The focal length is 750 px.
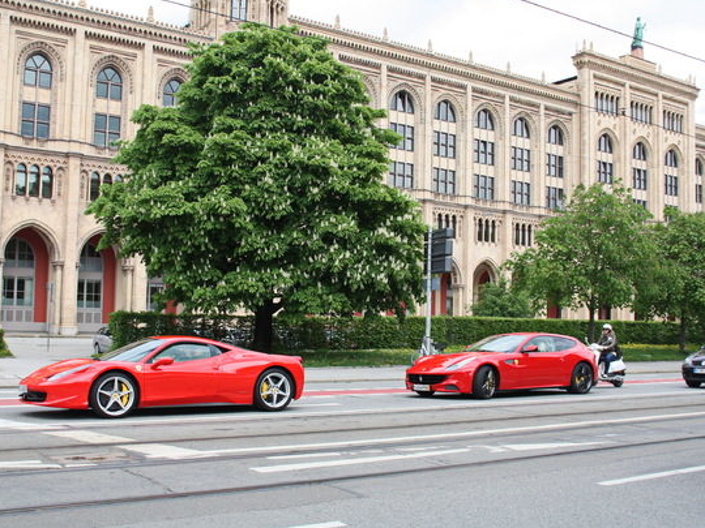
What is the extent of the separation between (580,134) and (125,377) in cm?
6386

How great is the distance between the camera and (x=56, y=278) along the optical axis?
4498cm

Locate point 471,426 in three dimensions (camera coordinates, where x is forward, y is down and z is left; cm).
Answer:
(1086, 236, -172)

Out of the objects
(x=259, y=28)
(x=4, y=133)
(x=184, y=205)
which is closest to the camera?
(x=184, y=205)

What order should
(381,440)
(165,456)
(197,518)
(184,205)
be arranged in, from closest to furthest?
(197,518), (165,456), (381,440), (184,205)

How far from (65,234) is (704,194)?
65.4 m

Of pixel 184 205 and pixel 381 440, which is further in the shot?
pixel 184 205

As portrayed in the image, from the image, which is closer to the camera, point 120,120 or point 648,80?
point 120,120

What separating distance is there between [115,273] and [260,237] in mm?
28500

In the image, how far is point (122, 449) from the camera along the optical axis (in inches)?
322

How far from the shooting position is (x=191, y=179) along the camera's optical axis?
22.8 meters

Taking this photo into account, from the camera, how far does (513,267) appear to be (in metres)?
38.1

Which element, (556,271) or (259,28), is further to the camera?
(556,271)

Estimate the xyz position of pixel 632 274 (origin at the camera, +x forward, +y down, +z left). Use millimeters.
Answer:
(34884, 483, -12884)

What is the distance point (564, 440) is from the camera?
32.4ft

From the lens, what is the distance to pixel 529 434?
1024cm

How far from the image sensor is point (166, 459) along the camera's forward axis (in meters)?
7.65

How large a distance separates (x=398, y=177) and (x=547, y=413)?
46661 mm

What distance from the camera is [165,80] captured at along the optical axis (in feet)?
162

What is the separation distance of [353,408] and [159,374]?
361cm

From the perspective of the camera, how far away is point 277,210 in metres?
22.8

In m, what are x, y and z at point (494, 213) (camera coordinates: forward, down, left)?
(63.27, -4.28, -11.88)

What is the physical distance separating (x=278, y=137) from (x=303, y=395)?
10.9m
